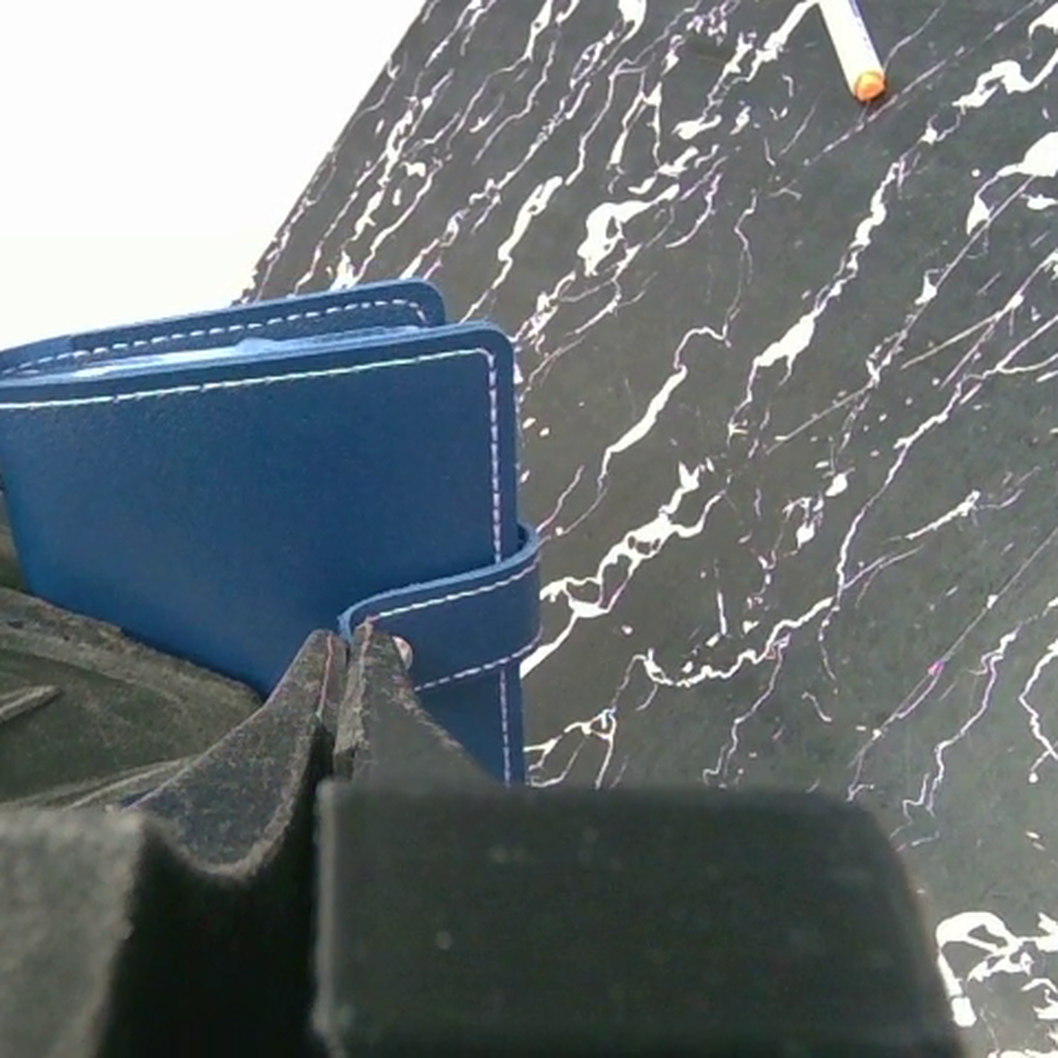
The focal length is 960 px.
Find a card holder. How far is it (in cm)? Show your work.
Position in the image: (256, 452)
Endpoints: (29, 584), (518, 522)
Span in pixels = √((518 - 29)² + (584 - 522)²) = 493 px
Actual span ≈ 7.7 cm
Depth = focal length × actual span / span in pixels = 960 × 7.7 / 493 = 15.0 cm
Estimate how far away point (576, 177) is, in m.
0.51
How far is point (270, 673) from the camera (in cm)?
15.8
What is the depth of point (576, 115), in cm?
51.8
